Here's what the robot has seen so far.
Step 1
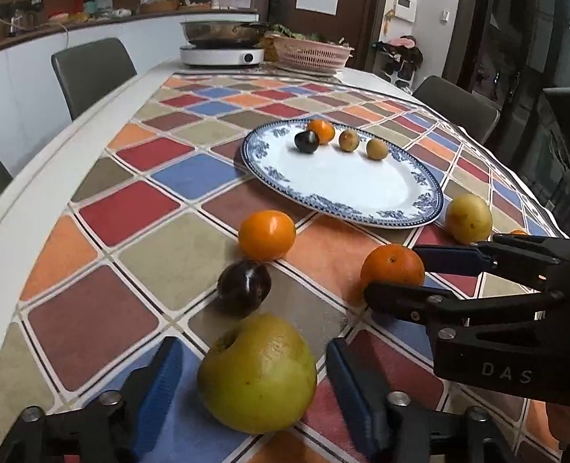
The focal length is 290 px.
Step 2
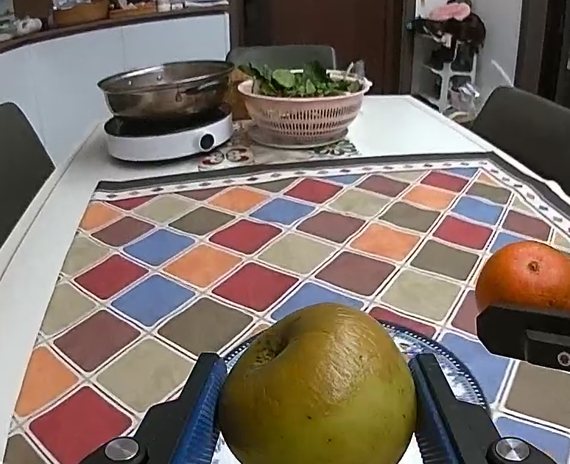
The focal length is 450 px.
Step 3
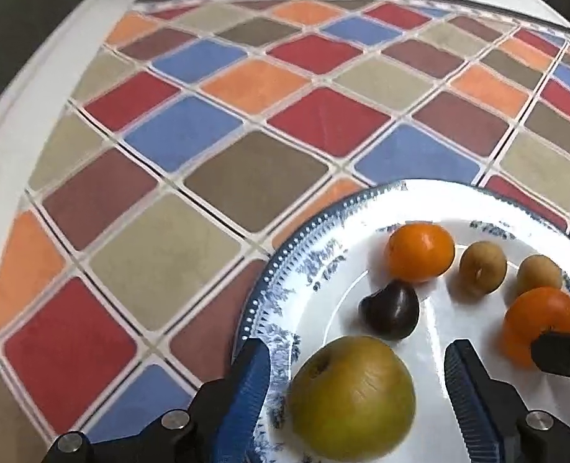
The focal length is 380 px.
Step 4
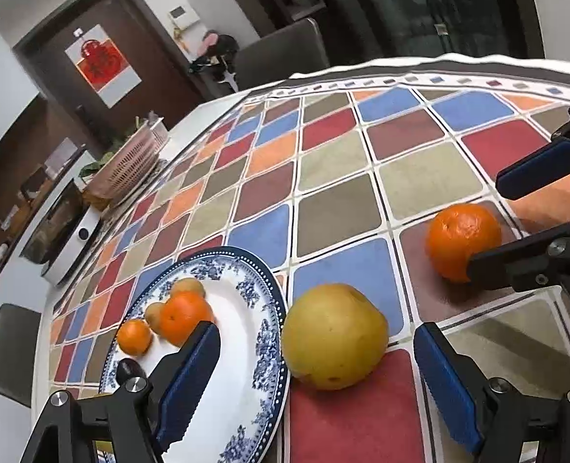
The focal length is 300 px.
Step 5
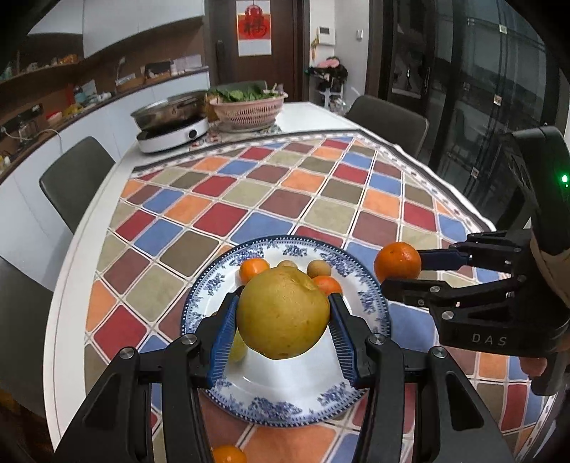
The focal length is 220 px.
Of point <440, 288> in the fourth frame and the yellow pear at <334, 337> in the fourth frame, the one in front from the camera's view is the yellow pear at <334, 337> in the fourth frame.
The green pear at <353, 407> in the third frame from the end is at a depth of 11.3 centimetres.
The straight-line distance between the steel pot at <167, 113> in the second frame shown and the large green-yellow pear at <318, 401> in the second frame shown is 74.1 centimetres.
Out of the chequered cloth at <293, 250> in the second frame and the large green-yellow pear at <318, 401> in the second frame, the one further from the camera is the chequered cloth.
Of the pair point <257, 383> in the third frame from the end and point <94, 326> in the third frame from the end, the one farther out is point <94, 326> in the third frame from the end.
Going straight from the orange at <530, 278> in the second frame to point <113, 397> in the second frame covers 32.4 centimetres.
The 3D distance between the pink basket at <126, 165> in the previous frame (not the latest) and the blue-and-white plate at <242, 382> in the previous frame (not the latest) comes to 61.7 centimetres.
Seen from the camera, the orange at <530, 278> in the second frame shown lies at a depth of 13.7 centimetres.
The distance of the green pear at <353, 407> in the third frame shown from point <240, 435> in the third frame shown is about 4.1 centimetres.
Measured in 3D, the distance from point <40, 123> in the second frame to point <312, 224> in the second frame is 171.4 centimetres.
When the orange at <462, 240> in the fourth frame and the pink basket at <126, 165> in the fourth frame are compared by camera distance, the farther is the pink basket.
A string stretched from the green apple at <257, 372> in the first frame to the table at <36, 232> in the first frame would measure 22.1 centimetres.
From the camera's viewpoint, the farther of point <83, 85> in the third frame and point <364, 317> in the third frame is point <83, 85> in the third frame.
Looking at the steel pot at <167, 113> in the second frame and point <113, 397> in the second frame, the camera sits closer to point <113, 397> in the second frame.
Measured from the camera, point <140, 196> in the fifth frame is 39.4 centimetres away.
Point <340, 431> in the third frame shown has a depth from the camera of 11.1 centimetres.
